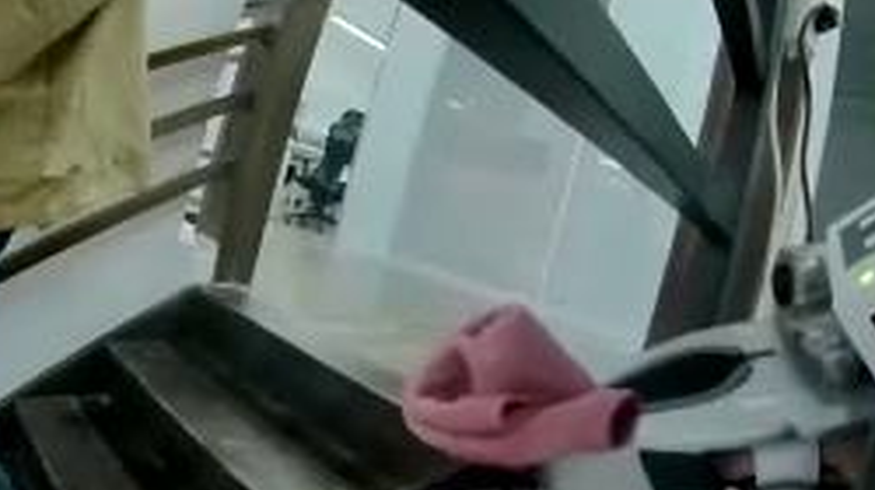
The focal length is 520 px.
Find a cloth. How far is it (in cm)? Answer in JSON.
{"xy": [509, 379], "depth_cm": 18.7}
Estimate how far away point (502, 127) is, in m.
3.075
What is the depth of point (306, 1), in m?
1.328
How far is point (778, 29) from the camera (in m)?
0.520
